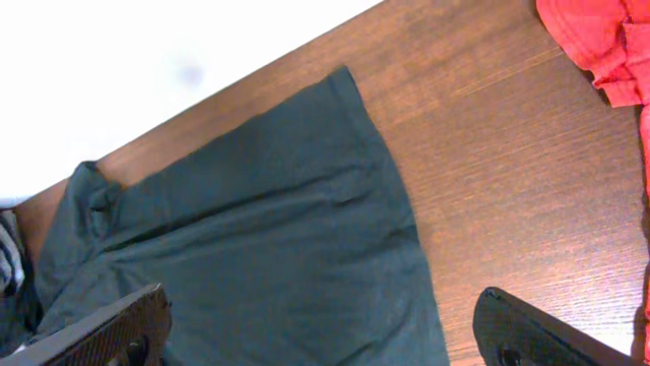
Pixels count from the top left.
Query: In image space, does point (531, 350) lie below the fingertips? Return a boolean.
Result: True.
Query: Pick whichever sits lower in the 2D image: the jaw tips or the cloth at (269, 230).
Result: The jaw tips are lower in the 2D image.
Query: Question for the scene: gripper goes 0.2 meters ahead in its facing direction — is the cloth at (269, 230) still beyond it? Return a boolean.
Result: true
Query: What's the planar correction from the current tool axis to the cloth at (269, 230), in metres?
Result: It's 0.07 meters left and 0.17 meters down.
